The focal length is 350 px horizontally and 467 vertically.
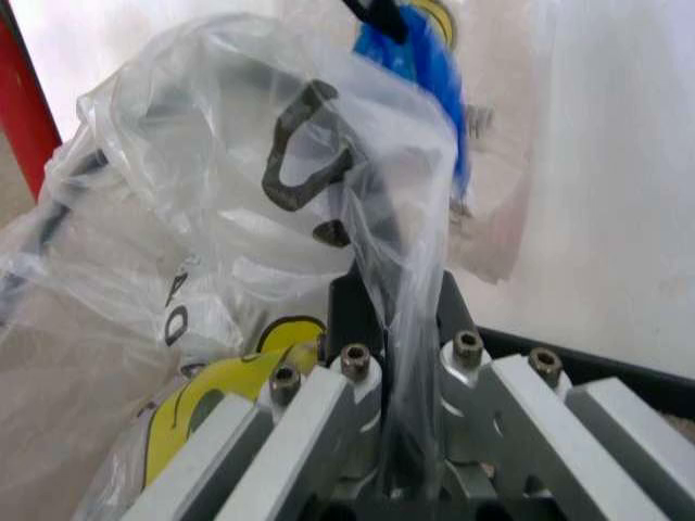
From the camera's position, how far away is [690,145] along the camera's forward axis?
37.1 centimetres

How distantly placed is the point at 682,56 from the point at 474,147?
213 mm

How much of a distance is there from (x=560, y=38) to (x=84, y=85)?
800 millimetres

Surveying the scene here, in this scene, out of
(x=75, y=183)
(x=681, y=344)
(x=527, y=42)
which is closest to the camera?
(x=75, y=183)

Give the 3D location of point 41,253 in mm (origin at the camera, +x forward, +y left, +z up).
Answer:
(174, 149, 4)

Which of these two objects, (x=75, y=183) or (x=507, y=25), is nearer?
(x=75, y=183)

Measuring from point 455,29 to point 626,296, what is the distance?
0.344 meters

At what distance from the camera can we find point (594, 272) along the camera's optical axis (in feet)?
1.498

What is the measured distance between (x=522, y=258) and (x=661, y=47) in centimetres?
21.8

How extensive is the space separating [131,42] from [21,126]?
1.371ft

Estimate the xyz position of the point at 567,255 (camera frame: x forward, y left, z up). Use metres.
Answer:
(0.461, -0.295, 0.008)

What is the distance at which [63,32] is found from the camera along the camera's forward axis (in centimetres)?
64.2

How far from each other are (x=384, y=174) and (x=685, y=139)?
0.441 meters

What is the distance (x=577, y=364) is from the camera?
0.512m

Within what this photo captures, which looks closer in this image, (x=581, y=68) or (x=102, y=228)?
(x=102, y=228)

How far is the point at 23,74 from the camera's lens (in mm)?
752

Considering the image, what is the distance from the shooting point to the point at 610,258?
0.442 meters

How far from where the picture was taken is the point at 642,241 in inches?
16.60

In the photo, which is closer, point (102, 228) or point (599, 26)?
point (102, 228)

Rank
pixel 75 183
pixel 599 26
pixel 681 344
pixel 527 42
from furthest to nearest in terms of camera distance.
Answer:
1. pixel 681 344
2. pixel 599 26
3. pixel 527 42
4. pixel 75 183

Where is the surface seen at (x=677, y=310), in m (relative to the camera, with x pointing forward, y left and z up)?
(0.438, -0.420, -0.045)

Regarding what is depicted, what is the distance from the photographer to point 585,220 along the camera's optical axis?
0.436 m

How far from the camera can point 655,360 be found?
473 millimetres
